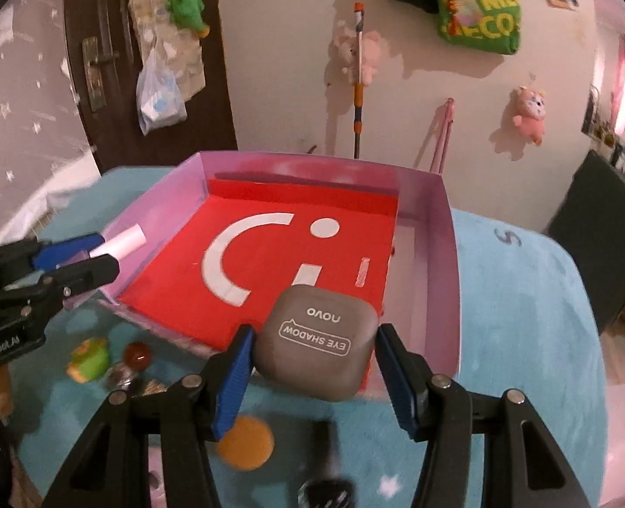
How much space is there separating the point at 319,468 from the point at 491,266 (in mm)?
261

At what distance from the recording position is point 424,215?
0.968 feet

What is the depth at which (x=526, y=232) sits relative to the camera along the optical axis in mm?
291

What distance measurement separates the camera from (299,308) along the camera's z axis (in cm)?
11.5

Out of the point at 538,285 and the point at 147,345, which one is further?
the point at 538,285

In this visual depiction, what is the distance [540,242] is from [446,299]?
0.824ft

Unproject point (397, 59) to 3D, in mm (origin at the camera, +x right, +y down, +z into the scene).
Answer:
(343, -794, 841)

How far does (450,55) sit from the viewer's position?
744 millimetres

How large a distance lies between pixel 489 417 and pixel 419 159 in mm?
1256

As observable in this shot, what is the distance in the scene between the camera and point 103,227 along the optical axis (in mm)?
341

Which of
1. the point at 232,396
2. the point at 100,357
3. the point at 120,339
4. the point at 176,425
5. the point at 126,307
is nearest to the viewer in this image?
the point at 176,425

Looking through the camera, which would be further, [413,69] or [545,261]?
[413,69]

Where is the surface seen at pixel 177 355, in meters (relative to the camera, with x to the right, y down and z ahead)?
(-0.115, 0.086, 0.197)

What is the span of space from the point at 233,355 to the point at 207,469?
4.7 cm

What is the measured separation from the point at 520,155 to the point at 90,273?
1410mm

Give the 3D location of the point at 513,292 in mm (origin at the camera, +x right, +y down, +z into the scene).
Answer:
(212, 39, 224)

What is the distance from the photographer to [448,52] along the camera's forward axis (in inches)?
28.97

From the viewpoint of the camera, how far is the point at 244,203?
1.118 feet

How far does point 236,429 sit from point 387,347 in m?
0.119

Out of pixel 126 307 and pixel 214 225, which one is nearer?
pixel 126 307

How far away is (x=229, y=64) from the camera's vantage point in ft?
3.465

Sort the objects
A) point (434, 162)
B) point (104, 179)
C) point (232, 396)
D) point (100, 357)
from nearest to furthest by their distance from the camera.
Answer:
point (232, 396), point (100, 357), point (104, 179), point (434, 162)

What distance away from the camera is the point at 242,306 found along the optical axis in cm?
23.1
